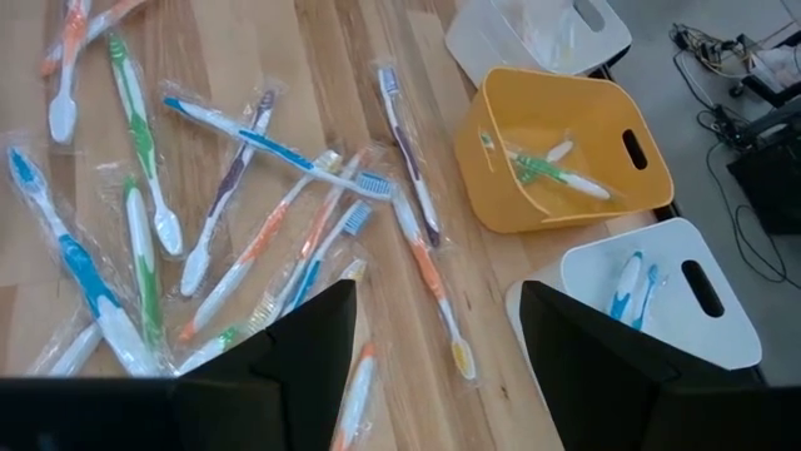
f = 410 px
- Should someone behind the camera, looking the same way, grab the orange bin at <532, 105> with their left or right hand to avoid reaching across their body?
- Right.
- The blue-and-white toothbrush at <120, 333> gets reached by a sideways scan starting at the image centre if the scan goes which way, left or right?
- Left.
